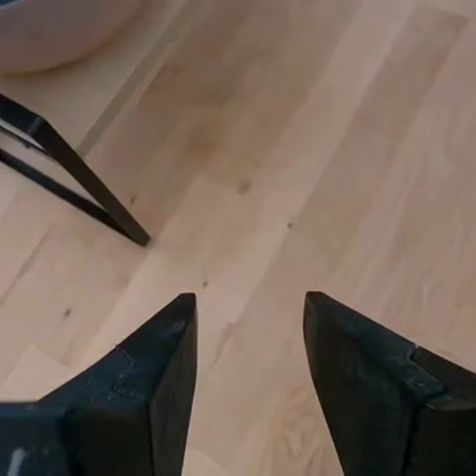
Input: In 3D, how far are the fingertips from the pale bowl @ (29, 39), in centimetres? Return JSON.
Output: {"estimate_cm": 17.5}
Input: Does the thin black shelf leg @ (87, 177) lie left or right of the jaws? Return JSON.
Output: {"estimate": "left"}
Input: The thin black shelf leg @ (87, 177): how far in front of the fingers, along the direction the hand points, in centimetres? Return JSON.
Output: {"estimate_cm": 15.2}
